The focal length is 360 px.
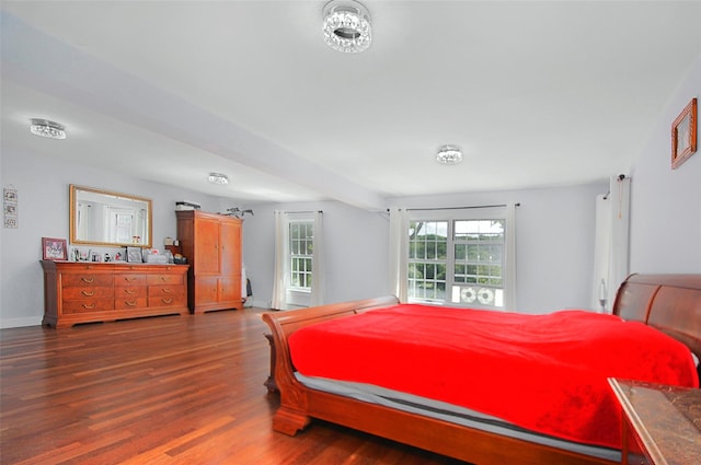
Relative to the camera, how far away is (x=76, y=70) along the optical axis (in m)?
2.09

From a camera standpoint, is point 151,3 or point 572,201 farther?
point 572,201

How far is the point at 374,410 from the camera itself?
204 cm

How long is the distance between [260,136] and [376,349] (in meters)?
2.36

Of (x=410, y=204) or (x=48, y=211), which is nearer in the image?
(x=48, y=211)

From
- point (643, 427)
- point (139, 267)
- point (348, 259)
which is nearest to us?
point (643, 427)

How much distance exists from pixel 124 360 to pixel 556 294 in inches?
223

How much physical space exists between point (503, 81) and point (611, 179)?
2.67m

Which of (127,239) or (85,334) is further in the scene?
(127,239)

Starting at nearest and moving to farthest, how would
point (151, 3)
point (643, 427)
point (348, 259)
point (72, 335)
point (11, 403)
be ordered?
point (643, 427) → point (151, 3) → point (11, 403) → point (72, 335) → point (348, 259)

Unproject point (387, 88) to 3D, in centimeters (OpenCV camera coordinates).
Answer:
(25, -99, 244)

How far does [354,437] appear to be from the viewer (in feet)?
7.16

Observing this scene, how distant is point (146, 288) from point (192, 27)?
5259 mm

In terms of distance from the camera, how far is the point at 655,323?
6.69 ft

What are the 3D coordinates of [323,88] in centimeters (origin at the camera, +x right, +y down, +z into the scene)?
(-18, -99, 245)

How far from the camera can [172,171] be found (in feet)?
17.4

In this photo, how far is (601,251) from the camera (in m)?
4.64

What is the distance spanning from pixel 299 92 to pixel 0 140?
417 centimetres

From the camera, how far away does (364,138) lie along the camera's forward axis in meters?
3.47

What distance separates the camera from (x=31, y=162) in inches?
195

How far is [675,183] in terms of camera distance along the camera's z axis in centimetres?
227

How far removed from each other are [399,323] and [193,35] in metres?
2.22

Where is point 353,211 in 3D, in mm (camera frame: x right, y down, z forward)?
(54, -411, 7059)
